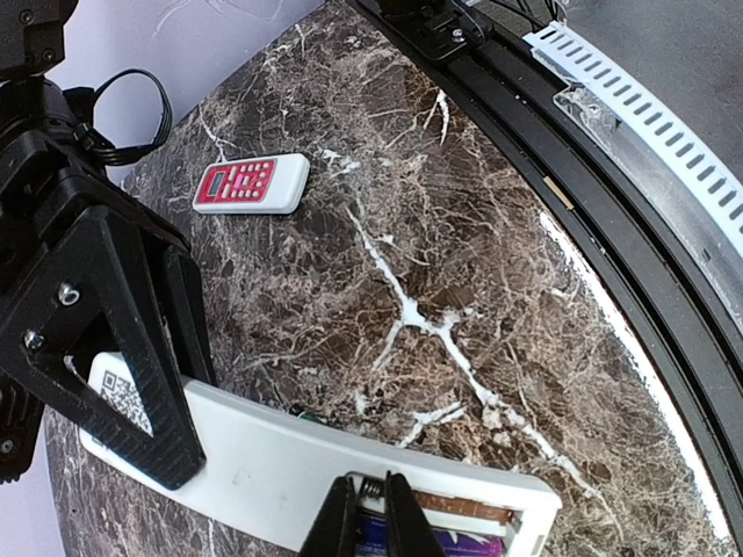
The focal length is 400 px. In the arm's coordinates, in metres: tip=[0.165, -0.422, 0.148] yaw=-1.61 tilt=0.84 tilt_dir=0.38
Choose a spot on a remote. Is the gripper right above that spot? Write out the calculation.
Remote: pixel (290, 464)
Where the gripper would land: (371, 490)
Offset right in the picture ≈ -0.019 m
Offset up in the picture ≈ 0.006 m
Picture right, in the arm's axes = (cos(yaw), sin(yaw)) = (cos(-1.61), sin(-1.61)) = (-0.039, -0.999)
Picture up, in the arm's axes = (-sin(yaw), cos(yaw)) = (0.999, -0.039)
Move = offset right * picture right + offset up * picture up = -0.019 * (-0.039, -0.999) + 0.006 * (0.999, -0.039) = (0.007, 0.019) m
Goal = tip + move = (0.165, -0.422) + (0.007, 0.019) = (0.172, -0.403) m
Distance to move = sqrt(0.007^2 + 0.019^2) = 0.02025 m
Lined up (within 0.02 m)? 0.02025 >= 0.02, so no
